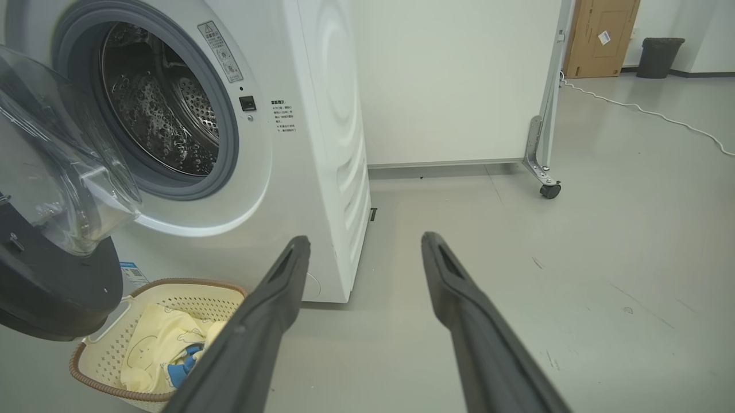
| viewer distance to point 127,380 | 52.9 centimetres |
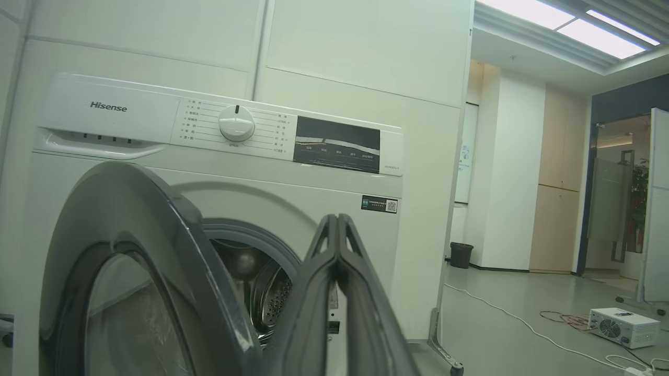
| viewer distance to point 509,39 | 267.8 centimetres |
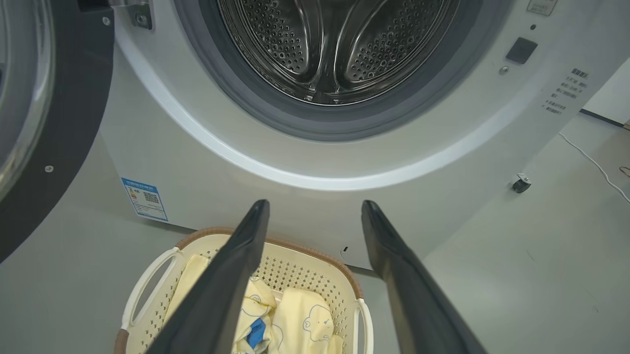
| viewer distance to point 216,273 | 7.6 centimetres |
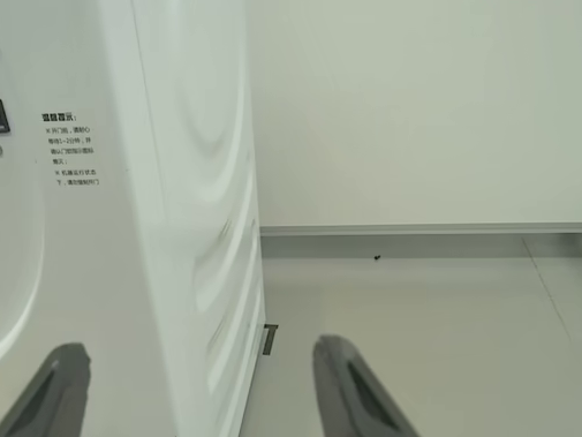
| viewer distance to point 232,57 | 59.8 centimetres |
